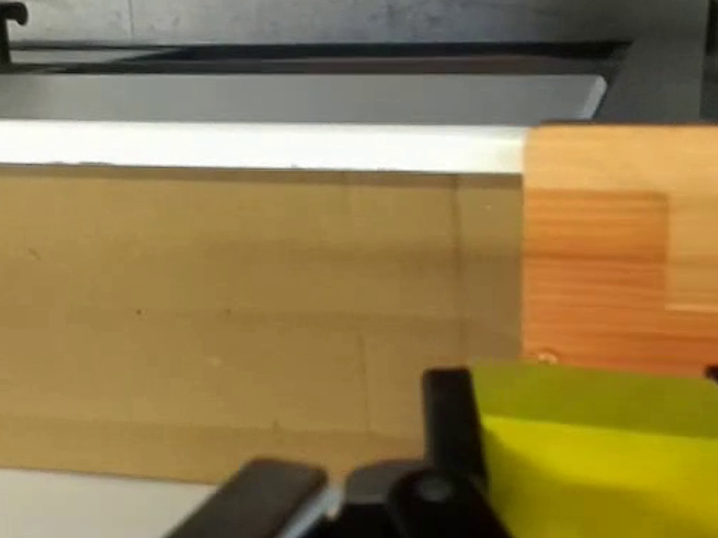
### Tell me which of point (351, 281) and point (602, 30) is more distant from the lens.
point (602, 30)

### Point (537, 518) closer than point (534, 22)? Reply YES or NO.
YES

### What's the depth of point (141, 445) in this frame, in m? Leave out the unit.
0.433

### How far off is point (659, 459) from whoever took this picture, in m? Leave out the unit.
0.142

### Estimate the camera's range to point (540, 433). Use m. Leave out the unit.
0.145

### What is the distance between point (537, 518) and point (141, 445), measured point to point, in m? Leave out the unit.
0.310

